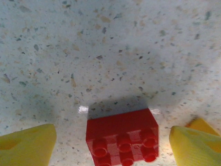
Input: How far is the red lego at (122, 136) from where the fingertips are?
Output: 10 mm
